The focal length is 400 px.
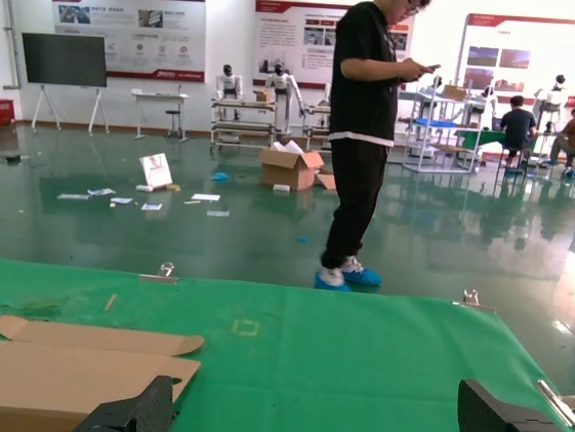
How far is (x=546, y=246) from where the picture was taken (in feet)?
10.774

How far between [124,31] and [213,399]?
26.979 ft

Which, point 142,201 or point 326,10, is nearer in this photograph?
point 142,201

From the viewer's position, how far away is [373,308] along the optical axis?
70.8cm

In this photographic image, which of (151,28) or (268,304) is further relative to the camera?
(151,28)

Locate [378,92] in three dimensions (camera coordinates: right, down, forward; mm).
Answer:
(363, -489, 1590)

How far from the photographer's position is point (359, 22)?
1.507 m

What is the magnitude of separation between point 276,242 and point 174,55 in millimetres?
5811

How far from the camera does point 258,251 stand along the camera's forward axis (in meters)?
2.772

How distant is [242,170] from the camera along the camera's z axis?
514.7 cm

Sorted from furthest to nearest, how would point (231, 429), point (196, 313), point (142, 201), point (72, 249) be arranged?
point (142, 201) → point (72, 249) → point (196, 313) → point (231, 429)

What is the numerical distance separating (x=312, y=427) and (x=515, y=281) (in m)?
2.650

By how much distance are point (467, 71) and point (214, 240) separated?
625.0 cm

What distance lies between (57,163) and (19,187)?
1108 millimetres

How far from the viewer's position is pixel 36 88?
7615mm

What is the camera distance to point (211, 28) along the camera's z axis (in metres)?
7.272

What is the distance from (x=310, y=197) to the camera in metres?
4.202

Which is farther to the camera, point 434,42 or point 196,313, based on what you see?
point 434,42

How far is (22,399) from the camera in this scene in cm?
40.2

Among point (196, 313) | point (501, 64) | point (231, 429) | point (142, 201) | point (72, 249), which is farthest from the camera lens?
point (501, 64)

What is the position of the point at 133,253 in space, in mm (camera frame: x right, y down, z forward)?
(-989, 244, 2590)

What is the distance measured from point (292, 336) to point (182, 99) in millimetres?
7545

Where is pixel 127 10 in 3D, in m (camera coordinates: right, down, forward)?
(-2.883, -3.699, 7.204)
